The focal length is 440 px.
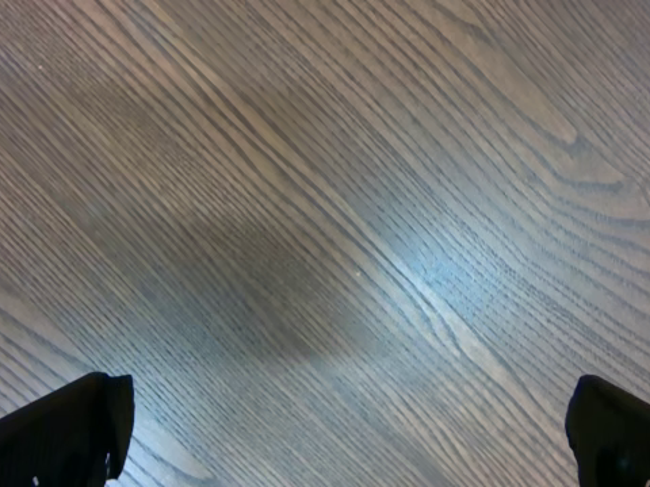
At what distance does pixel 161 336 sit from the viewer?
24.2 cm

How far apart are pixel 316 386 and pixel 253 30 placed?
0.20 m

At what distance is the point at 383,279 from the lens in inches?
9.70

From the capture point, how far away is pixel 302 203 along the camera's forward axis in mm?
244

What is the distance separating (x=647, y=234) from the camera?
252mm

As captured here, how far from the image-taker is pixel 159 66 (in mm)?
239

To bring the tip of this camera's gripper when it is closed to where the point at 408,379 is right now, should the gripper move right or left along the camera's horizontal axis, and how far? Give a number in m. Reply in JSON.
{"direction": "right", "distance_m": 0.046}

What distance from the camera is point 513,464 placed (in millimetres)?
252

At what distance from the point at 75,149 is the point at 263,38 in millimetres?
118

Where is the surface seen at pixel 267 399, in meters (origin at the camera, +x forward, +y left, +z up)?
(0.246, 0.032, -0.087)

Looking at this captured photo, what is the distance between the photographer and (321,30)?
24.3cm

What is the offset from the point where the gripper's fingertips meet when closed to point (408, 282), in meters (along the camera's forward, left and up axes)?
(0.152, -0.046, 0.012)

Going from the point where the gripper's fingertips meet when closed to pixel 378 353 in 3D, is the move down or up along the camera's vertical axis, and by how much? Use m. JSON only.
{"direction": "down", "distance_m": 0.028}

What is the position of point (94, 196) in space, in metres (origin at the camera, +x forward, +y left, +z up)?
(0.239, 0.125, 0.025)

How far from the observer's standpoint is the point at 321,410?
24.7cm

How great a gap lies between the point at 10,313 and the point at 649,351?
36.4cm

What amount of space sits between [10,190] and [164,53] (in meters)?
0.11

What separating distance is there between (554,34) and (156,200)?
0.797 feet

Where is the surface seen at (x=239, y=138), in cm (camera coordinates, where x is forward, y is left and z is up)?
(24.2, 4.7, 5.7)

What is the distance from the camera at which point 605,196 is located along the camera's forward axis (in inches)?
9.87

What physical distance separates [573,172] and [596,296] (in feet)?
0.24

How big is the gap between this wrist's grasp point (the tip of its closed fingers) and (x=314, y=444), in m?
0.17
